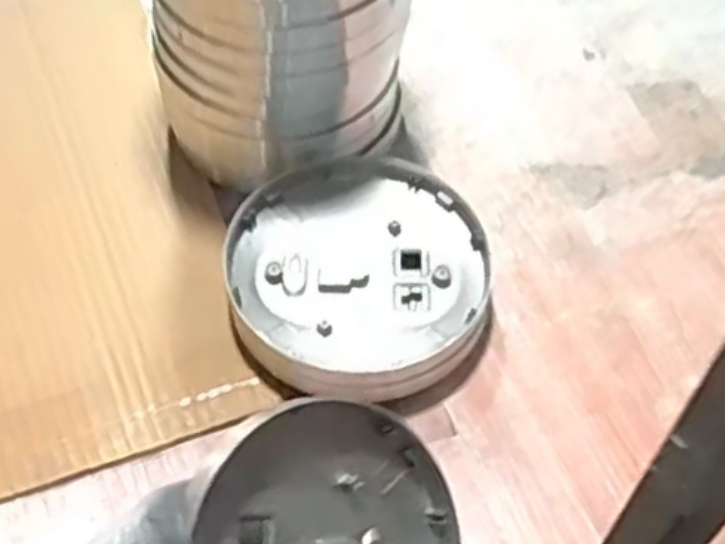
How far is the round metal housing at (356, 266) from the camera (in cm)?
52.3
